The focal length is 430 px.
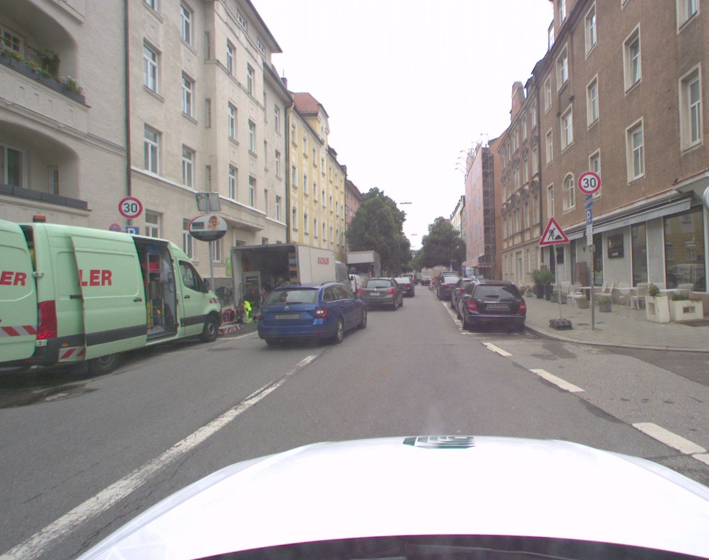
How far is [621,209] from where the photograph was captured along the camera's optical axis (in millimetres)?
15227

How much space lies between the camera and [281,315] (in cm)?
964

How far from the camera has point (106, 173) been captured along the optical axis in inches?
697

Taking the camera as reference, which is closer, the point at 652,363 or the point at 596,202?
the point at 652,363

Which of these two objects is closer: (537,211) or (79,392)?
(79,392)

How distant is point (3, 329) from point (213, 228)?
7.47 metres

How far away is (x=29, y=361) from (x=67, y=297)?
1.05 metres

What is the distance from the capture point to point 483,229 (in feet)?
150

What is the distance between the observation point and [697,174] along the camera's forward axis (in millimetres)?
9908

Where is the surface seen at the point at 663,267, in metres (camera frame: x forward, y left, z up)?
(12.66, -10.21, 0.40)

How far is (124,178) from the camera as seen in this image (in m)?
18.6

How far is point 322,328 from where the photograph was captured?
952 centimetres

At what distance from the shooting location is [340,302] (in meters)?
10.9

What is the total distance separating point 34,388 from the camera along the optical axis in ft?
24.8

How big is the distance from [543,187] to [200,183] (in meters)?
20.3

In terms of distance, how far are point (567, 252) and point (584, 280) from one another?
3.53 m

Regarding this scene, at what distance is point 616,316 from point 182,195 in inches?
779

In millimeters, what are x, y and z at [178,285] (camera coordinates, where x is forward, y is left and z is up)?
(10878, 3896, -113)

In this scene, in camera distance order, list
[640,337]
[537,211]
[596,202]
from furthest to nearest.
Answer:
1. [537,211]
2. [596,202]
3. [640,337]

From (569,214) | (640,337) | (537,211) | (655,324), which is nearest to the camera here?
(640,337)

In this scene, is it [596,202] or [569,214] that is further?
[569,214]

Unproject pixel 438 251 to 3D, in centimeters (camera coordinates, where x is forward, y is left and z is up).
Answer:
(7040, -1431, 474)

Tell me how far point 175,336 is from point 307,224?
3415 centimetres
